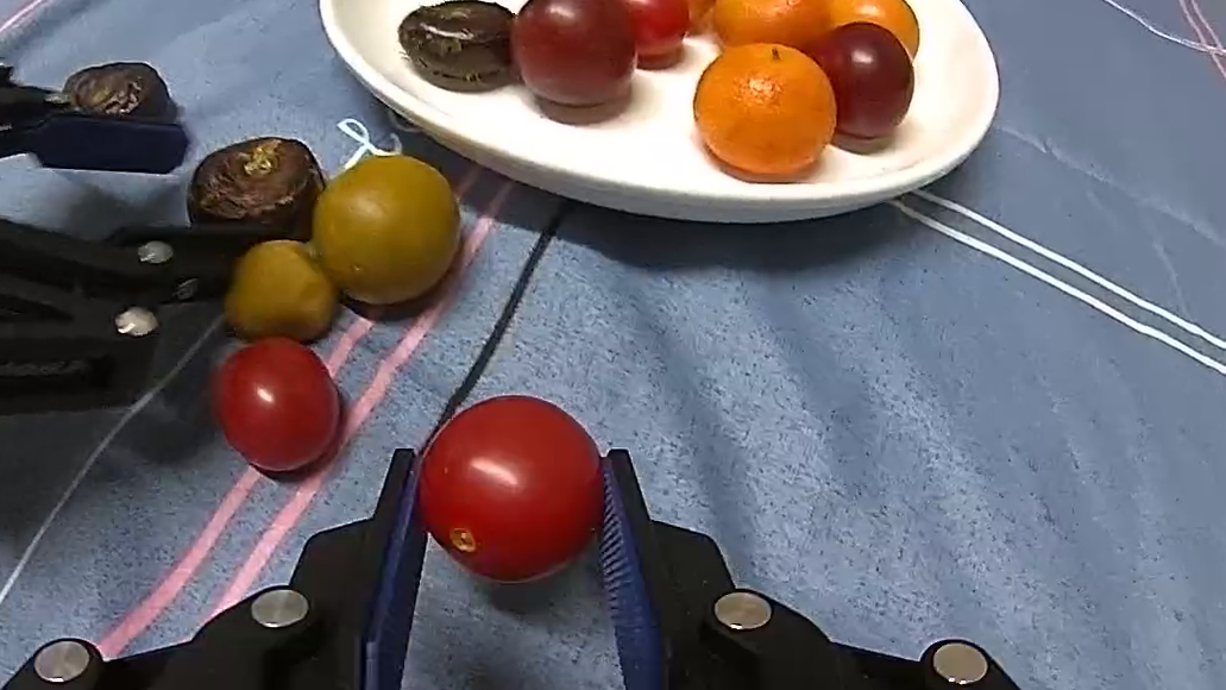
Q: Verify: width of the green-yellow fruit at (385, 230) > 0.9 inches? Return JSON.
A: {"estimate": true}
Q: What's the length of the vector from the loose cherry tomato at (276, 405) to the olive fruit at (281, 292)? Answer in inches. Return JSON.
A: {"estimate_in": 1.5}
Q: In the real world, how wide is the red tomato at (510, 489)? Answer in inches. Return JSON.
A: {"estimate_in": 1.1}
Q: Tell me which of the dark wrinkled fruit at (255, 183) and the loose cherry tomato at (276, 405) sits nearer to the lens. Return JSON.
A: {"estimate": "loose cherry tomato"}
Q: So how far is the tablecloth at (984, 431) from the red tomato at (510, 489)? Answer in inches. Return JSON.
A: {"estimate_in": 5.4}
